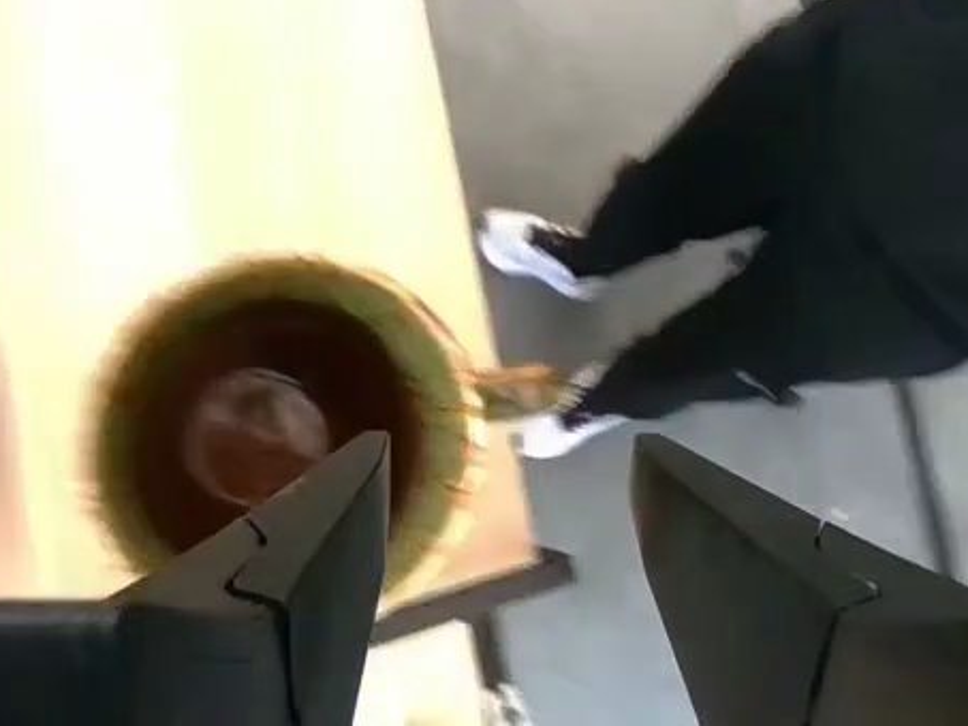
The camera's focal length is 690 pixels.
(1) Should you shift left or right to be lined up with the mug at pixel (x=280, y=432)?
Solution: Left
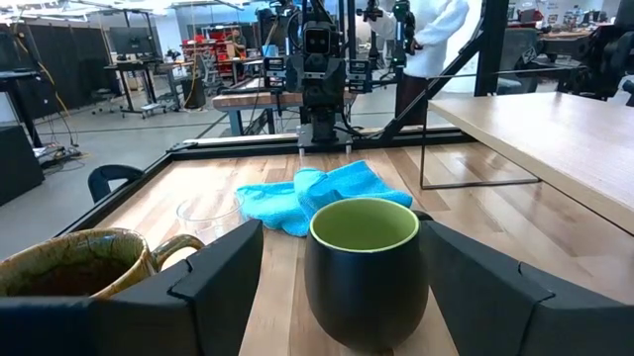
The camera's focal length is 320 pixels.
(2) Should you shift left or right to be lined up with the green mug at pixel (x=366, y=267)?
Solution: Right
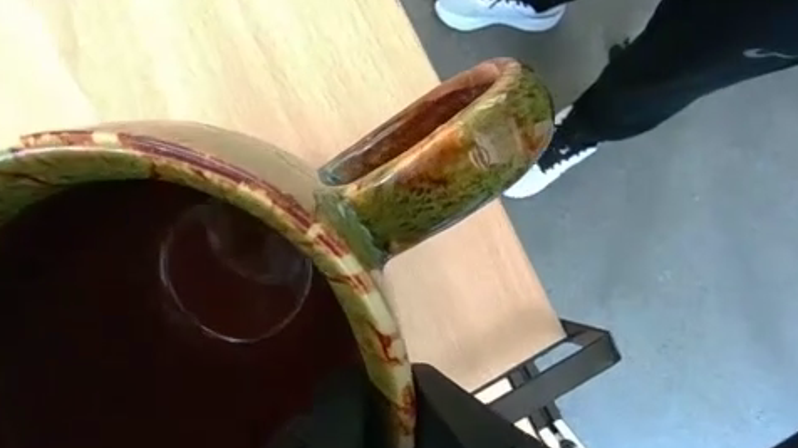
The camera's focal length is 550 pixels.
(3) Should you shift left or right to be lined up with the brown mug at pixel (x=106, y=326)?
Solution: Left
